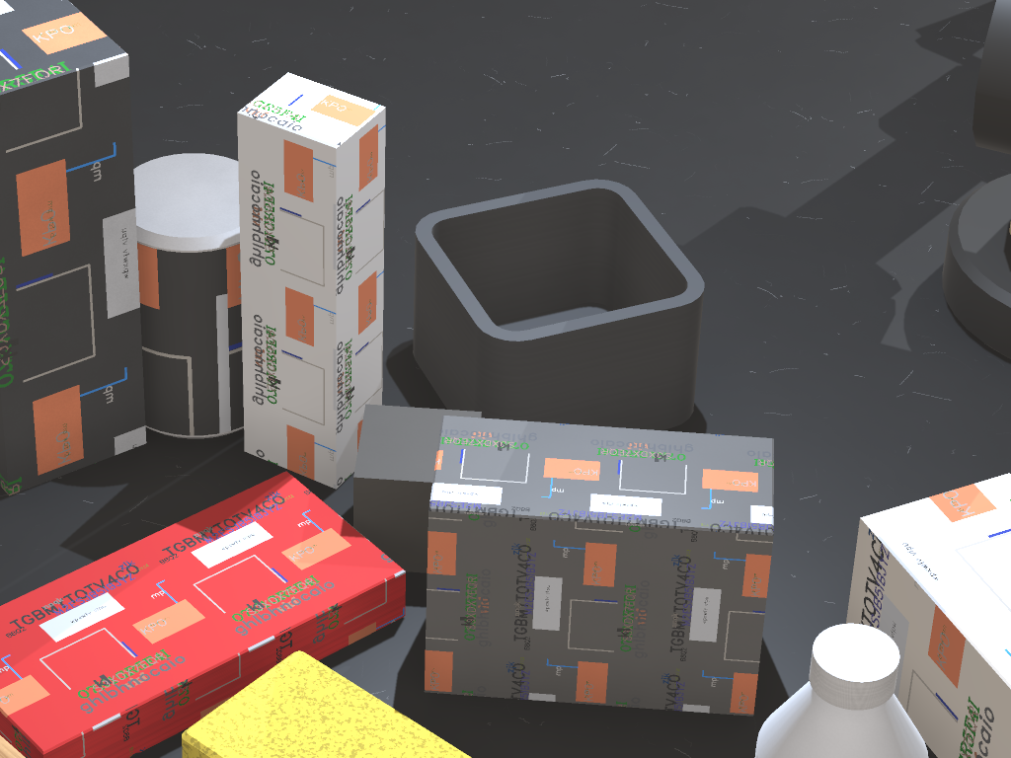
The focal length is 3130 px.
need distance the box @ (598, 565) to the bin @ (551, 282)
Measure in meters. Roughly 0.28 m.
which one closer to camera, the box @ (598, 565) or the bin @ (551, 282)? The box is nearer.
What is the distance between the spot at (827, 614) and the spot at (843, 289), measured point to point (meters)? Somewhere around 0.24 m.
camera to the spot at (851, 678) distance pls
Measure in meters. The spot at (851, 678) sits about 1.07 m away.
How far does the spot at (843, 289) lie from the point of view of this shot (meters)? 1.52 m, roughly.
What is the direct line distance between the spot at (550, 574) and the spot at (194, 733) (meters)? Best guess: 0.15 m.
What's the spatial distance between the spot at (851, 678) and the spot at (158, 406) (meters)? Straight line: 0.44 m.
